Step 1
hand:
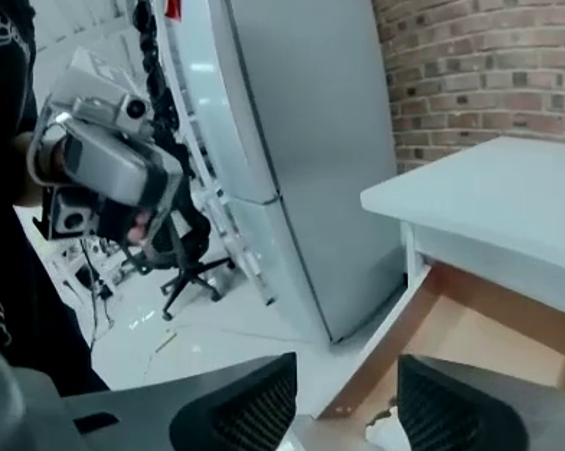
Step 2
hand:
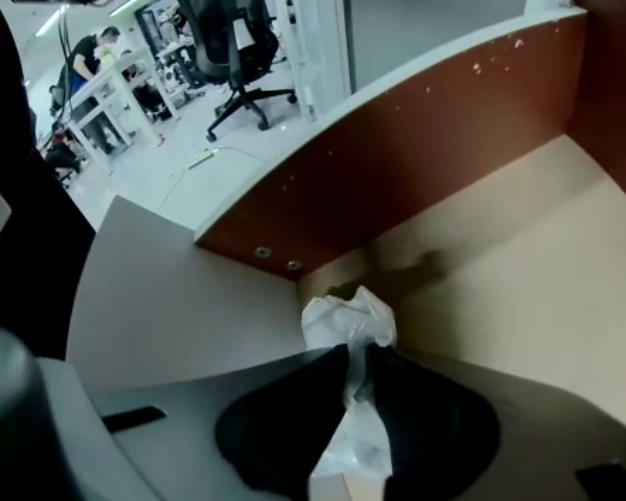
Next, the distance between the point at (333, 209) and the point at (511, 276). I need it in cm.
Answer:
~13.6 cm.
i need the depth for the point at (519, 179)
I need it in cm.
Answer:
~11.1 cm.
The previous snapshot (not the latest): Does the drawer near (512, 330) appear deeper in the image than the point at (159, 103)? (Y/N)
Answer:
N.
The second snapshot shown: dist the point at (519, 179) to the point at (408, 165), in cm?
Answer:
~9.8 cm.
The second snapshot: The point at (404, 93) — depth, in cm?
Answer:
~7.9 cm.
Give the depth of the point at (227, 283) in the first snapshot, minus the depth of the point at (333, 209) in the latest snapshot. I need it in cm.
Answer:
145.5 cm.
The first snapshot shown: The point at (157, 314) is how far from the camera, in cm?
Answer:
~153.9 cm.
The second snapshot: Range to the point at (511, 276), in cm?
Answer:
~10.9 cm.
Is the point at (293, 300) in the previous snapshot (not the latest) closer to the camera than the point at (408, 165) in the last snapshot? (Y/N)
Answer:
N.
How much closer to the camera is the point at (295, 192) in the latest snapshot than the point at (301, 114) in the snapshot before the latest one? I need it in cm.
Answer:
44.5 cm.
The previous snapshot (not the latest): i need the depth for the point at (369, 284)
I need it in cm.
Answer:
~87.9 cm.
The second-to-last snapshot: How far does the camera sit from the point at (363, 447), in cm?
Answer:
~22.2 cm.
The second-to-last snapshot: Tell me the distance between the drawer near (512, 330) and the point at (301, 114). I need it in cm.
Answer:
~66.9 cm.
